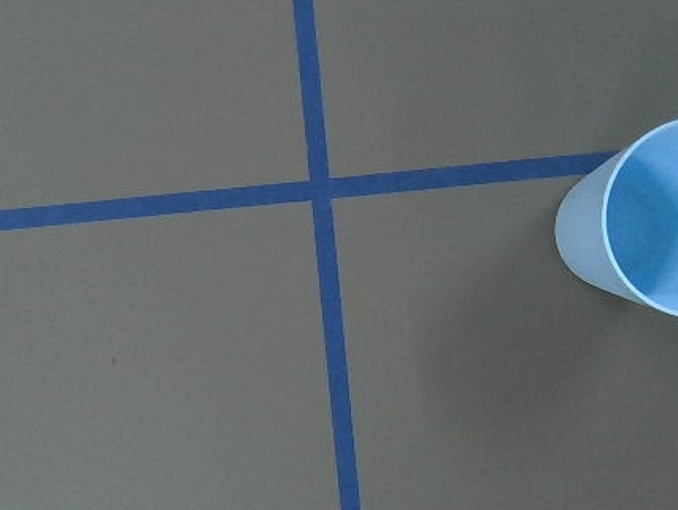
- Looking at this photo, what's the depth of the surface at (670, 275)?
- Around 14.1 in.
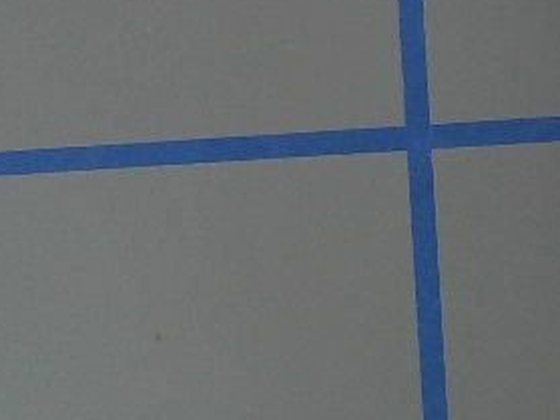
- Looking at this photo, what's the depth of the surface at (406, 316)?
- Around 15.4 in.
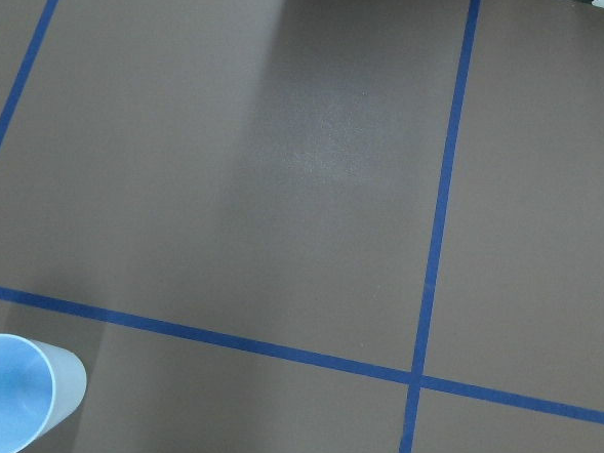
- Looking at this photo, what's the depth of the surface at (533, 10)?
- Around 18.6 in.
